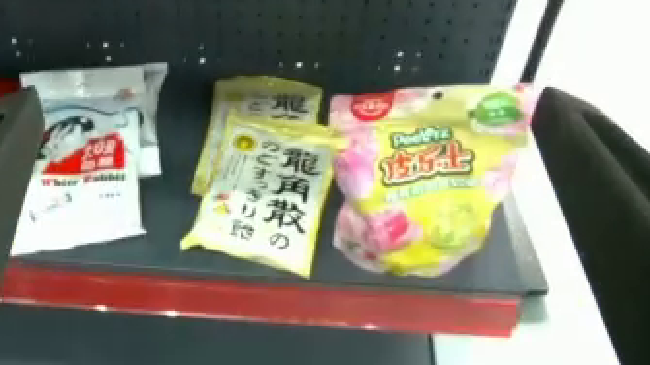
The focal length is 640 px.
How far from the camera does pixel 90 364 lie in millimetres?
972

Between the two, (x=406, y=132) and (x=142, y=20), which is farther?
(x=142, y=20)

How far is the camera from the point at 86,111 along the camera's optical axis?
0.69m

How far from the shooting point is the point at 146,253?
0.64 meters

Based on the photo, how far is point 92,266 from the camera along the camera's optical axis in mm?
624

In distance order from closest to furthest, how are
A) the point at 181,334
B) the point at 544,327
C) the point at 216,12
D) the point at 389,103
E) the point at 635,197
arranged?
the point at 635,197 < the point at 389,103 < the point at 216,12 < the point at 181,334 < the point at 544,327

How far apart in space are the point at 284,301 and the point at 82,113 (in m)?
0.30

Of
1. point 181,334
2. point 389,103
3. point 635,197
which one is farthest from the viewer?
point 181,334

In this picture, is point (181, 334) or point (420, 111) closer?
point (420, 111)

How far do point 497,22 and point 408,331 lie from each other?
367 mm

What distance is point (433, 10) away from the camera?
75.2 cm

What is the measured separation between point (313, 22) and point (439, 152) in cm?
27.0

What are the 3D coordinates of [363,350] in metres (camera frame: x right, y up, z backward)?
(0.057, -0.262, -1.046)

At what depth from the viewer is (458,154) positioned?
57.5 centimetres

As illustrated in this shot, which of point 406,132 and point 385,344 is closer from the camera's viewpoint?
point 406,132

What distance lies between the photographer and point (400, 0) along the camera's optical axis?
0.74 metres

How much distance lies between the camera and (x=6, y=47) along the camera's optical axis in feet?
2.53

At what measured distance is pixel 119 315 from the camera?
102.2 cm

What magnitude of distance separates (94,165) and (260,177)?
0.18 metres

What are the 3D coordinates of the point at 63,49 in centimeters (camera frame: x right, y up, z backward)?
(-33.5, 17.0, -77.5)

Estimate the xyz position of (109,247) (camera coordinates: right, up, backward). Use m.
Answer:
(-0.220, -0.068, -0.640)

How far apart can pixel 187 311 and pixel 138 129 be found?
205 millimetres

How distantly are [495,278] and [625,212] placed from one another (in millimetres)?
588
